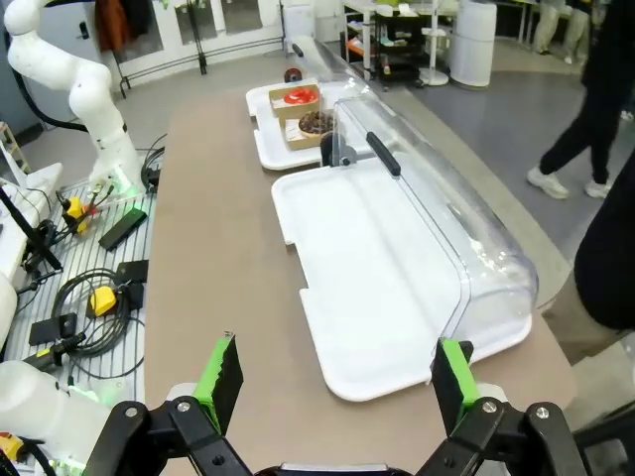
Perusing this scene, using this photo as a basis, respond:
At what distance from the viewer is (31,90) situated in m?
3.069

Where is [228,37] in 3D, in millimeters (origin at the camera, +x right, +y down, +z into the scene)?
(-1095, -2581, 3784)

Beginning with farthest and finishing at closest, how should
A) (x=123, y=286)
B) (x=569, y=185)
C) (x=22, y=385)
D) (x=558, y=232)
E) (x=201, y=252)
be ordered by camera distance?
(x=569, y=185), (x=558, y=232), (x=123, y=286), (x=201, y=252), (x=22, y=385)

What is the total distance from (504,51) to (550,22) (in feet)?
2.819

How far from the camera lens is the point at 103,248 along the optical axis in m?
0.856

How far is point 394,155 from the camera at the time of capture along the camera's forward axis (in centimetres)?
43.0

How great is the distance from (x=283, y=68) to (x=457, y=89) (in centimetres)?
184.7

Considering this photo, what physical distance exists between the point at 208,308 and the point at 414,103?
2.830 metres

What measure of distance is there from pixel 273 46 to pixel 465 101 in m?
2.543

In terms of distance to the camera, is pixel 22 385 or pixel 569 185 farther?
pixel 569 185

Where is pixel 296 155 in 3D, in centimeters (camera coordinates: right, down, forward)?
(-4.8, -20.3, 77.3)

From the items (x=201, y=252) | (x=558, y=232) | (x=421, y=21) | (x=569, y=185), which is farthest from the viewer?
(x=421, y=21)

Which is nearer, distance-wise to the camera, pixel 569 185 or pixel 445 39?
pixel 569 185

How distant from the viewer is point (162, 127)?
287.6 centimetres

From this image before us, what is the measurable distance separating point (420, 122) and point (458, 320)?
255.4cm

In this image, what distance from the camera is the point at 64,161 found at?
284.2 centimetres

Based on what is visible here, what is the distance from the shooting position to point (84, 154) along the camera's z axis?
112.25 inches

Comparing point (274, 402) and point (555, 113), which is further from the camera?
point (555, 113)

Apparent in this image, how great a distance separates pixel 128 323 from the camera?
2.276ft

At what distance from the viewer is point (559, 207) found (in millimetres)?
1879

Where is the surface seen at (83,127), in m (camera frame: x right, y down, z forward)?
(-0.704, -0.361, 0.874)

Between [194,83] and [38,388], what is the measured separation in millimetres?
3877

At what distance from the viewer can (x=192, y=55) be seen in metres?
3.830
